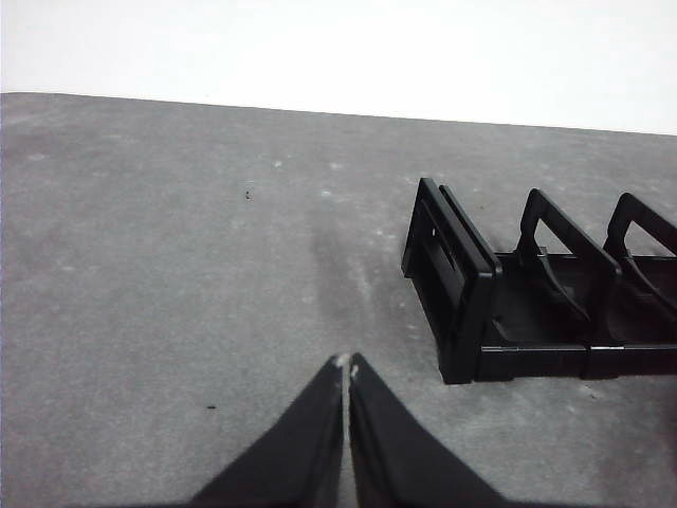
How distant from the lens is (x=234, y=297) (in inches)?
12.95

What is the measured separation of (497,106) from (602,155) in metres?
0.163

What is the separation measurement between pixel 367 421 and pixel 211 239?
12.77 inches

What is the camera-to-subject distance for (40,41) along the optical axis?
0.619m

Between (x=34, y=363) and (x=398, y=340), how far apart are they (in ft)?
0.688

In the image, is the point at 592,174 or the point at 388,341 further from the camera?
the point at 592,174

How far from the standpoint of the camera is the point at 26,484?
20.8 centimetres

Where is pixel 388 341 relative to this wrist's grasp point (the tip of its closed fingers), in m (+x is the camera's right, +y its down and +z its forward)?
(0.026, 0.026, 0.185)

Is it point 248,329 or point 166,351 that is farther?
point 248,329

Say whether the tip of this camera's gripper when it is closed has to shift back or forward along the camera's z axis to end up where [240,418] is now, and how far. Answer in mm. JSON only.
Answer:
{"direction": "forward", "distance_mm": 125}

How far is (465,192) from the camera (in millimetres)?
518

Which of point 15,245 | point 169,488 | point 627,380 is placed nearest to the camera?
point 169,488

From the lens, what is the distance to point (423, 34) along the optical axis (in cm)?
65.7

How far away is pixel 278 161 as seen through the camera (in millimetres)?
537

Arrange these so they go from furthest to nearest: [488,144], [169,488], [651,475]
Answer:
[488,144] → [651,475] → [169,488]

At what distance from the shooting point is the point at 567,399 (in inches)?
11.09

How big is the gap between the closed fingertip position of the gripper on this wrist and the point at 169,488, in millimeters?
141

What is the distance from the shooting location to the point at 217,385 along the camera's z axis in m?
0.264

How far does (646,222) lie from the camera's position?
1.122ft

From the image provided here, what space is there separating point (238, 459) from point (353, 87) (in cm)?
67.1

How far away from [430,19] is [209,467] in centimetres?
61.8

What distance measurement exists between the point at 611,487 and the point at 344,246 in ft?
0.801

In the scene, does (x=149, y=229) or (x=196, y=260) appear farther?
(x=149, y=229)

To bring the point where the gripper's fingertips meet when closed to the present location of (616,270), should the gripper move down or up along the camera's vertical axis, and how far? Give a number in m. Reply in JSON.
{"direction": "up", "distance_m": 0.021}

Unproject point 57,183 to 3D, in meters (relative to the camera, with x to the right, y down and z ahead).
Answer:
(-0.265, -0.065, 0.443)

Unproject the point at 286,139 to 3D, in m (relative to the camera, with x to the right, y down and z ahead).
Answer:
(-0.075, -0.144, 0.598)

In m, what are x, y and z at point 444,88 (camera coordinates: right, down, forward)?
(0.143, -0.243, 0.703)
